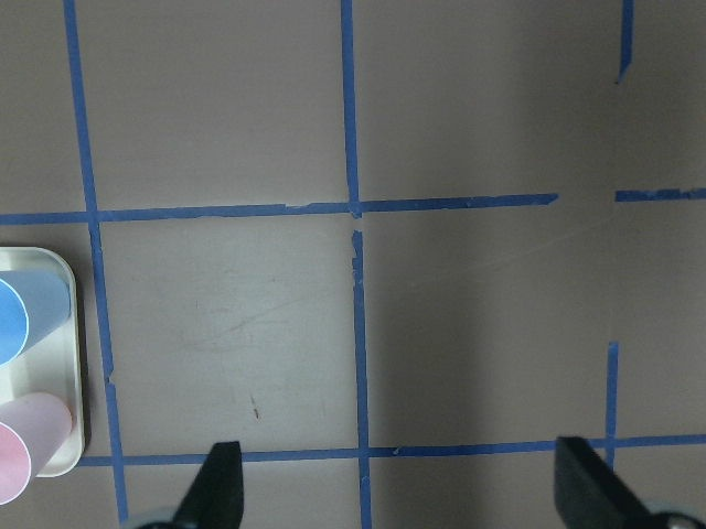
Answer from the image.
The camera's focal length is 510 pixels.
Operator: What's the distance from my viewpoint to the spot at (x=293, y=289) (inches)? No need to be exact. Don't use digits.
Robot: Nineteen inches
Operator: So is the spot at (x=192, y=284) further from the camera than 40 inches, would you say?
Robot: Nope
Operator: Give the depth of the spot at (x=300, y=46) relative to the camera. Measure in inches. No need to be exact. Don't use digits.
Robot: Seventeen inches
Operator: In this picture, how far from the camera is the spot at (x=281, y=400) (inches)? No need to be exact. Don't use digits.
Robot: Nineteen inches
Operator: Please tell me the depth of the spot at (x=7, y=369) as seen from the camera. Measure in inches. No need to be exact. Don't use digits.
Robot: Nineteen inches
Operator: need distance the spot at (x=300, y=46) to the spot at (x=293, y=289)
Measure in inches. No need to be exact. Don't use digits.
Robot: Eight inches
